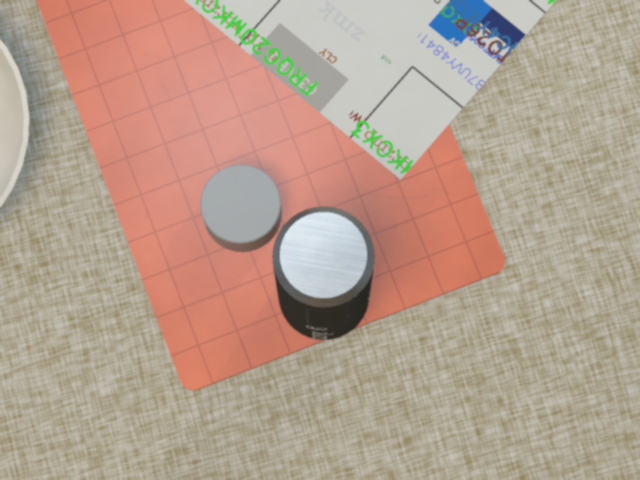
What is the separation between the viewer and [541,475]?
43.09 inches

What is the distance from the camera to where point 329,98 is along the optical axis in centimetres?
113.4

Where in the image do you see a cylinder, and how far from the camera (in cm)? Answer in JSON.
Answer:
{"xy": [241, 208], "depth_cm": 109.2}

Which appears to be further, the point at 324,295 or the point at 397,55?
the point at 397,55

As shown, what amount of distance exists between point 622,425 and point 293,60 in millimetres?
290

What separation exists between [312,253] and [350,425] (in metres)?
0.16

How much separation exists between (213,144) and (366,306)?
5.49 inches

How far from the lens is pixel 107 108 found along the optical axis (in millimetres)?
1133

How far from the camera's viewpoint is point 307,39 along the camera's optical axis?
3.742ft

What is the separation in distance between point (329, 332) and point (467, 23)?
21.2 cm

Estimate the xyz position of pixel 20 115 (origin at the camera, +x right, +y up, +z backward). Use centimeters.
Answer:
(-17.2, 7.2, -109.5)

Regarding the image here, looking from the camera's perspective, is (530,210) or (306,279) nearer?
(306,279)

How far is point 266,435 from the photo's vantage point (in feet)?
3.61

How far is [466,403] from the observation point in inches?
43.40

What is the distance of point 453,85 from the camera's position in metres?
1.14

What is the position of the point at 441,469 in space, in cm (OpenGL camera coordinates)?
(7.0, -13.2, -109.5)

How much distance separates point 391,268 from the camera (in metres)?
1.11

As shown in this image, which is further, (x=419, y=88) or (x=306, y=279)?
(x=419, y=88)
